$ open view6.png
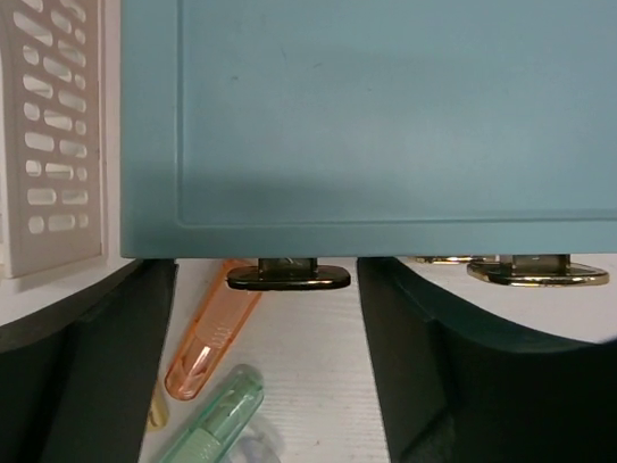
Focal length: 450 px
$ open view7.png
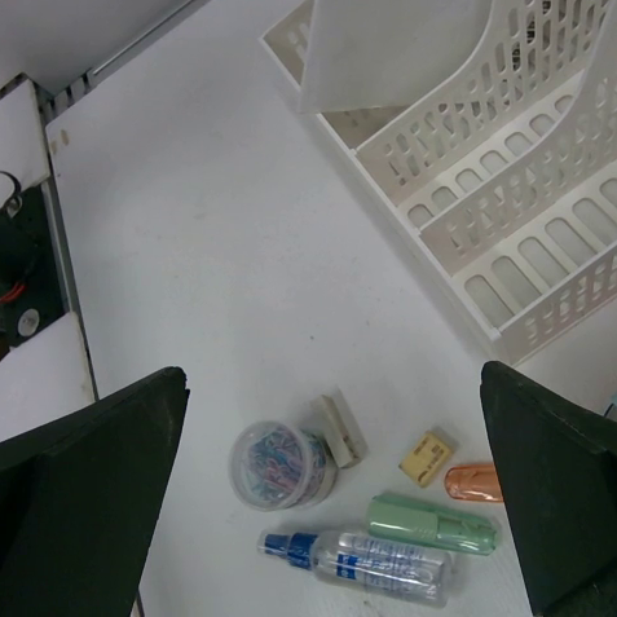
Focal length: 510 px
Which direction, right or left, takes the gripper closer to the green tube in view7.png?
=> Right
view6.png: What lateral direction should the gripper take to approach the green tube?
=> Left
